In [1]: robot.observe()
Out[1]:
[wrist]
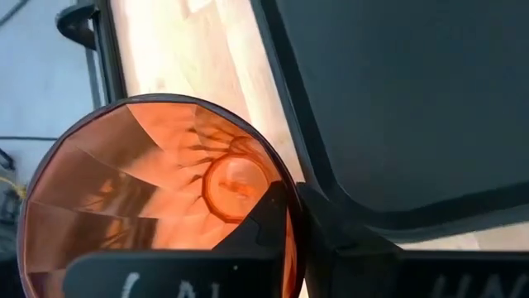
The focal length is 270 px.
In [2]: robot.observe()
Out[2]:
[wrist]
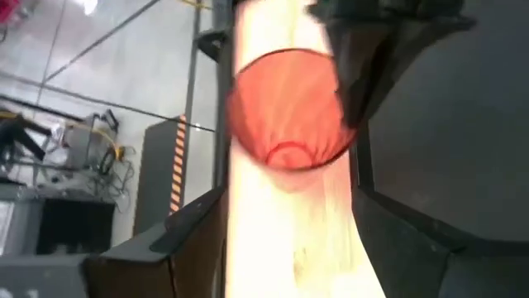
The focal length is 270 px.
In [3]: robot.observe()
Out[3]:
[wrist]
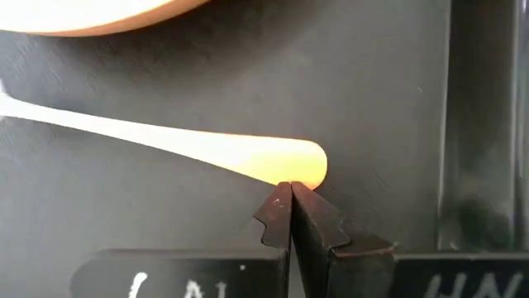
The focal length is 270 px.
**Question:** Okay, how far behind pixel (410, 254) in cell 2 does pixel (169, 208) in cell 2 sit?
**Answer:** 2.039 m

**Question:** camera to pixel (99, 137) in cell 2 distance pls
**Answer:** 3.019 m

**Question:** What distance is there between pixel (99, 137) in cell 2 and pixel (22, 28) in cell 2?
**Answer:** 3.703 m

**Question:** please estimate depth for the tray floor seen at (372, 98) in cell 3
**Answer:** 0.110 m

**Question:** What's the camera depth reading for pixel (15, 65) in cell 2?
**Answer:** 4.614 m

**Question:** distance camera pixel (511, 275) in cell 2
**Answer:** 0.044 m

